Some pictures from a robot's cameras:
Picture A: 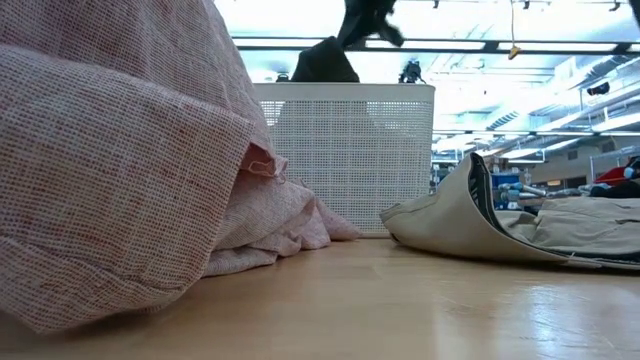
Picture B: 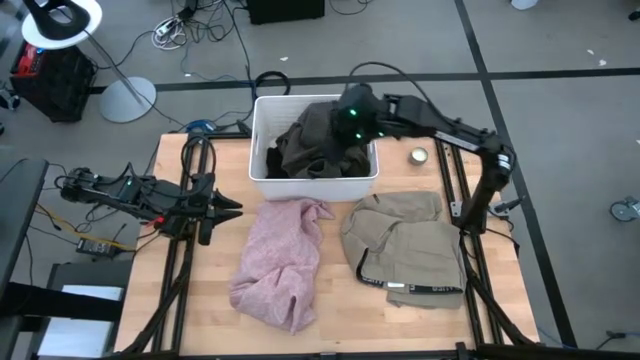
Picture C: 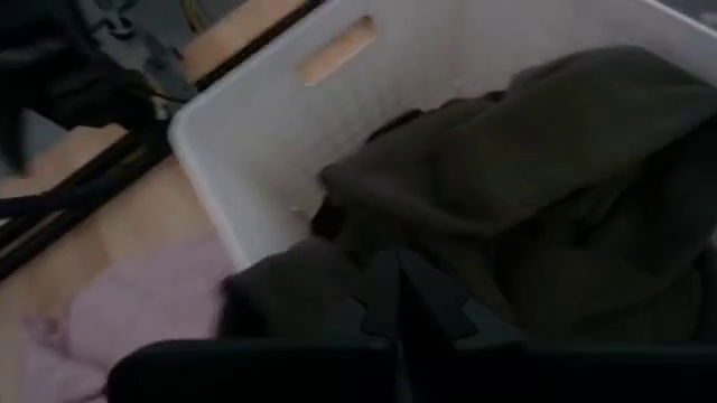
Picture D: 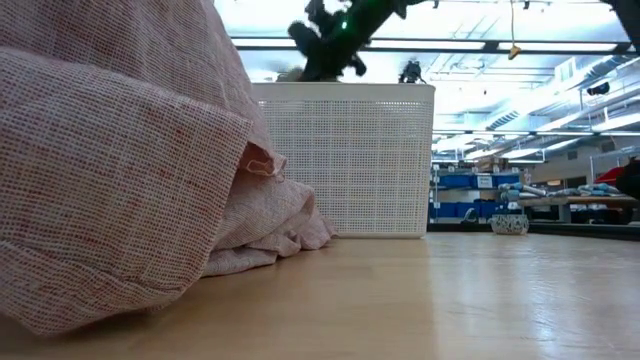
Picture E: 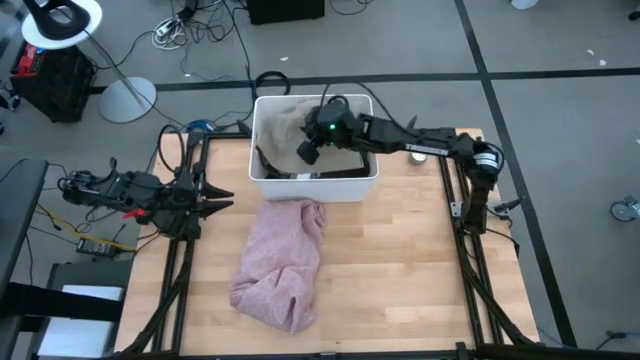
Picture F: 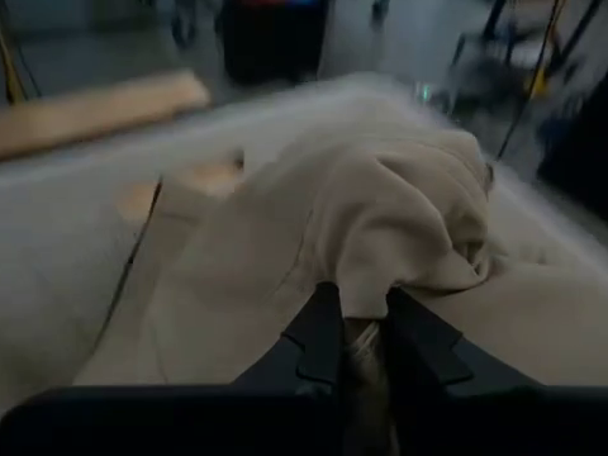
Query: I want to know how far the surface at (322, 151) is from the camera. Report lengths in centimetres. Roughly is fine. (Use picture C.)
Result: 38 centimeters.
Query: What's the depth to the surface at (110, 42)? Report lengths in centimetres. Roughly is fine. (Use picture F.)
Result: 192 centimeters.
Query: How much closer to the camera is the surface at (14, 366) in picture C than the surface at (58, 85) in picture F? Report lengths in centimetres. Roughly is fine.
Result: 116 centimeters.
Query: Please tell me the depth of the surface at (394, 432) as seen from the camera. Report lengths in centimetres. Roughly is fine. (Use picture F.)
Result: 8 centimeters.
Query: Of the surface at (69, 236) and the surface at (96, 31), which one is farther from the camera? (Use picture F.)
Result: The surface at (96, 31).
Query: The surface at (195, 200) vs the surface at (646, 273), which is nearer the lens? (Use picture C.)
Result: The surface at (646, 273).
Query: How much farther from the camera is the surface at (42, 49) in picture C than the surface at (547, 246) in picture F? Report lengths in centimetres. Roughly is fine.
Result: 4 centimeters.
